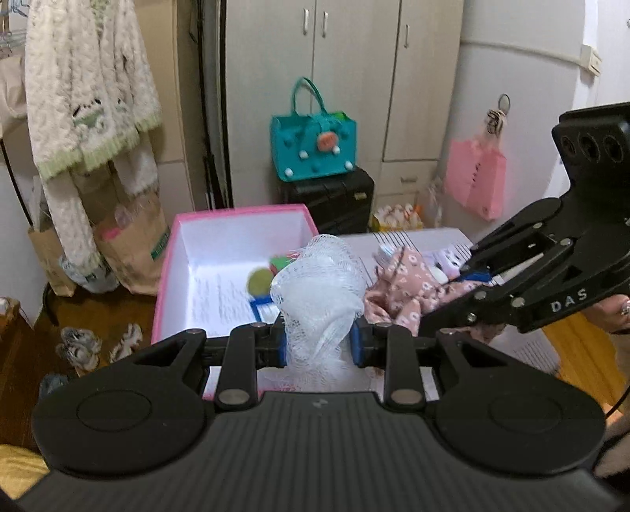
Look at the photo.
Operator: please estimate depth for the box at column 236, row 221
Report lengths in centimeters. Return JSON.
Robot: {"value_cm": 44.3}
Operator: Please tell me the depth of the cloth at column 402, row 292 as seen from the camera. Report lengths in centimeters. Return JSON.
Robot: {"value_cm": 17.3}
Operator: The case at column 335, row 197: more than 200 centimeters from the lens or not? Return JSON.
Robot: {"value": false}
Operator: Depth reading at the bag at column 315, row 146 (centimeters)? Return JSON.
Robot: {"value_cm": 98.5}
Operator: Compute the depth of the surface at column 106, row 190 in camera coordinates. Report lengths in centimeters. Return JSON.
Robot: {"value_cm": 106.6}
